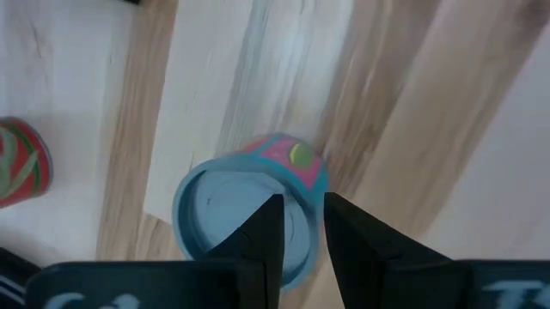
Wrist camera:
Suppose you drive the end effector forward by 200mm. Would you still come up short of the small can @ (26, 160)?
No

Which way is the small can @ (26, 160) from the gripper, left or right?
That's left.

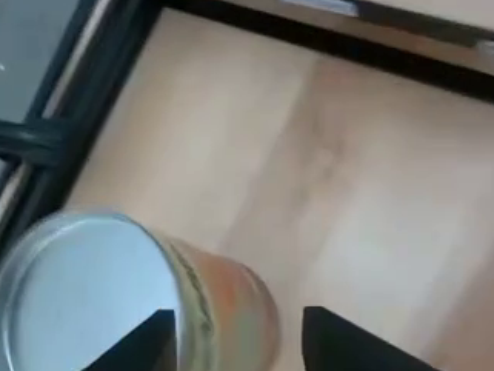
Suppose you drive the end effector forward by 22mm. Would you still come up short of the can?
Yes

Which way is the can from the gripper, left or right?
That's left.

